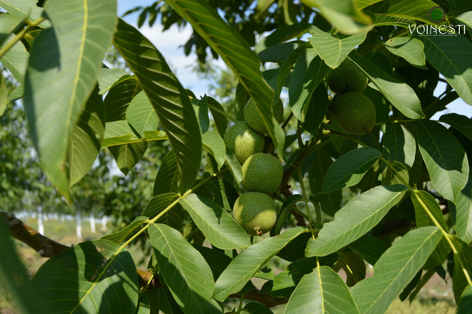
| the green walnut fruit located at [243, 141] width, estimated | 4.8cm |
